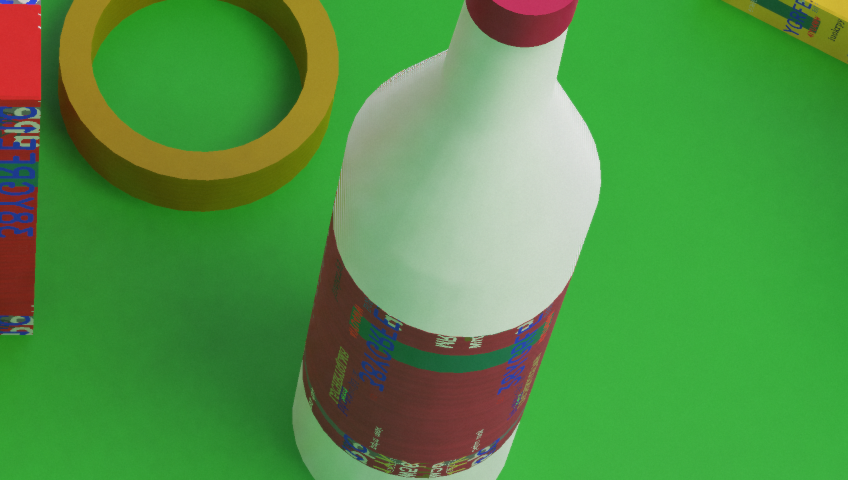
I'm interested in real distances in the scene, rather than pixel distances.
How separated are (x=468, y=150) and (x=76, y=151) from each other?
0.915 ft

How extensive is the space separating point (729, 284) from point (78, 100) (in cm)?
23.8

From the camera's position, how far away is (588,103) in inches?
48.22

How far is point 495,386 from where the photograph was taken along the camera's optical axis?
1.052 metres

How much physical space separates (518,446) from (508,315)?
16.6 cm

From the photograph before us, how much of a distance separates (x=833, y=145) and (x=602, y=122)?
85 millimetres

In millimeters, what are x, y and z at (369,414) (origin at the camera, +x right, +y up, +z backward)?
(-17, -55, -1075)

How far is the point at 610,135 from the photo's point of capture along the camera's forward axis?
48.03 inches

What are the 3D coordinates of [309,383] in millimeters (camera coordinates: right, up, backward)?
(-37, -47, -1106)

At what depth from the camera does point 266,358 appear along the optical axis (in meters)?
1.165

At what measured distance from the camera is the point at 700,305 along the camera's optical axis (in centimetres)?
119.3

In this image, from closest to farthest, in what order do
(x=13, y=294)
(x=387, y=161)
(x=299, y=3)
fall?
(x=387, y=161), (x=13, y=294), (x=299, y=3)

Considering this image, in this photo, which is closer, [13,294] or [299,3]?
[13,294]

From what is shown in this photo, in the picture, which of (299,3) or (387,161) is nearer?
(387,161)

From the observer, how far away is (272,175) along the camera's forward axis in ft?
3.871

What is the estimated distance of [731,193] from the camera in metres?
1.215

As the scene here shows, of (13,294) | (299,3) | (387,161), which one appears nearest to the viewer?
(387,161)

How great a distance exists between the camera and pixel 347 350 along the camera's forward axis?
3.450 feet

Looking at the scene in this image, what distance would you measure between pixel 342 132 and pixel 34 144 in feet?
0.641

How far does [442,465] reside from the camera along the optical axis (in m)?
1.100

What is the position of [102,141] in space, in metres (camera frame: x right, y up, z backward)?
(-0.111, 0.034, -1.168)

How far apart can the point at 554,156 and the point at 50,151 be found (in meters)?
0.285
